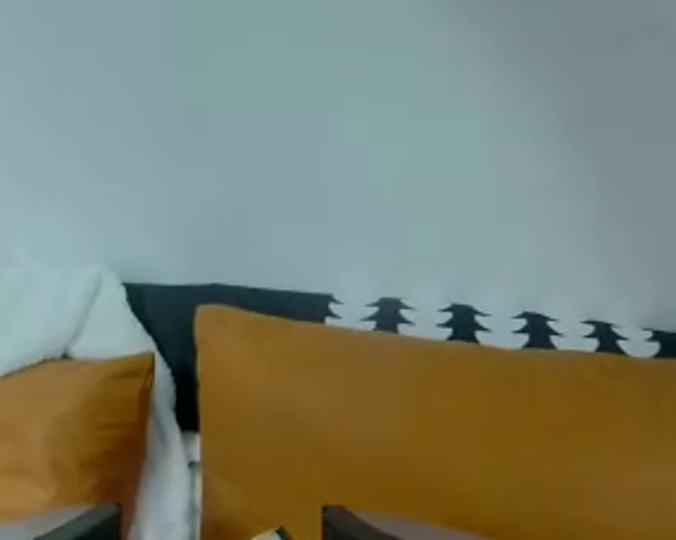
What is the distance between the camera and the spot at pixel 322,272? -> 36.4 cm.
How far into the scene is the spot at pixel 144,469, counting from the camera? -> 30.4 cm.
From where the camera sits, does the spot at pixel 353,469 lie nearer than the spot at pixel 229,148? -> Yes.
